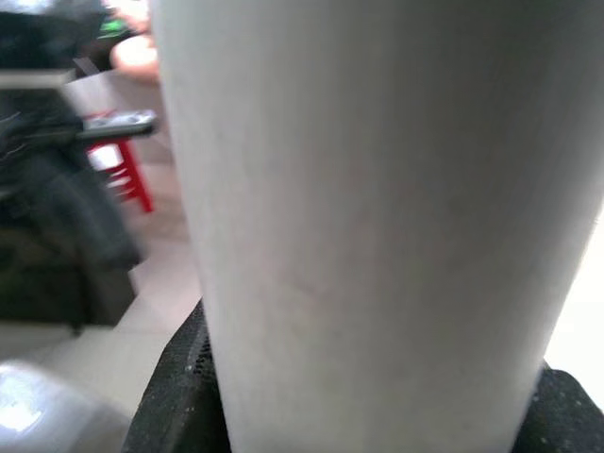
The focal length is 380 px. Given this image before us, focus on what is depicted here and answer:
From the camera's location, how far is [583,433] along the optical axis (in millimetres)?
60

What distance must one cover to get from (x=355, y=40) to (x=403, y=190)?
0.064 ft

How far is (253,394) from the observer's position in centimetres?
6.1

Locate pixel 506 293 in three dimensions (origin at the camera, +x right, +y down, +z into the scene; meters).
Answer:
(0.030, 0.010, 0.056)

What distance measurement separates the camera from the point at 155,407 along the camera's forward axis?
0.06 m

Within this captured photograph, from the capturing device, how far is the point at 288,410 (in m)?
0.06

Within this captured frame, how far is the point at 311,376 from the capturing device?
0.06 metres

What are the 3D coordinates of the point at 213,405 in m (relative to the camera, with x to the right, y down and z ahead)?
(-0.015, 0.030, 0.063)

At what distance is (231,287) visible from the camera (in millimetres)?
61

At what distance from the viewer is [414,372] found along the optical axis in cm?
5.9

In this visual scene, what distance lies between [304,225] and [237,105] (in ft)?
0.06

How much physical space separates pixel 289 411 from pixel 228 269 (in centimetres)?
2.5

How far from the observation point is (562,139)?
0.05 m

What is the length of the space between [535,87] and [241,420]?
6.4 cm

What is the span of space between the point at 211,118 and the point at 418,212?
31 millimetres

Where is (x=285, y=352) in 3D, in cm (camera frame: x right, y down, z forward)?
(-0.3, 2.1, 6.0)

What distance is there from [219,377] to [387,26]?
5.8 centimetres

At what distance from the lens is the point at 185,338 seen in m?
0.07
